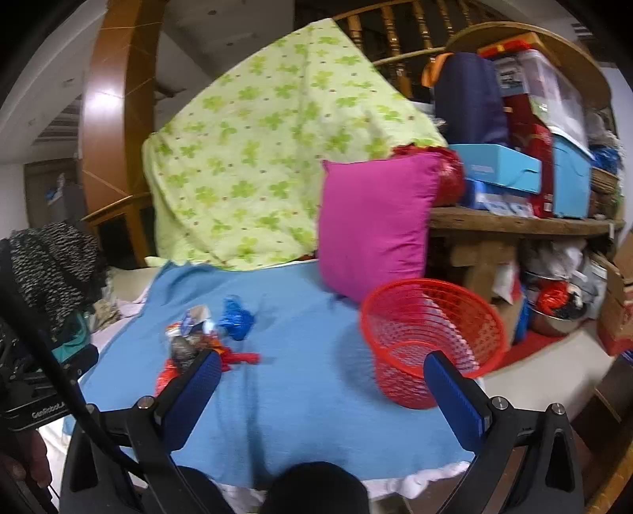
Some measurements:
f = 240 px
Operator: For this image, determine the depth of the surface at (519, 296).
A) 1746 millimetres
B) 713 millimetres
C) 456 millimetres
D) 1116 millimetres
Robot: B
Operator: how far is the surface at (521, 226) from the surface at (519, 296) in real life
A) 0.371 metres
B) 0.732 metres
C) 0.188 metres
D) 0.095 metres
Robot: A
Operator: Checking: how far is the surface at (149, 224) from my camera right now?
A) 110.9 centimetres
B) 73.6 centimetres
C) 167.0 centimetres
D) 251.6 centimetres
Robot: A
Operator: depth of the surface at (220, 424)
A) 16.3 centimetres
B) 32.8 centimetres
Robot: B
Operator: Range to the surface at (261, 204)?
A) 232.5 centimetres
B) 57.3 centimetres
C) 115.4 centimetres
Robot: C
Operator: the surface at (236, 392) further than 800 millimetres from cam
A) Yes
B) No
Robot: B
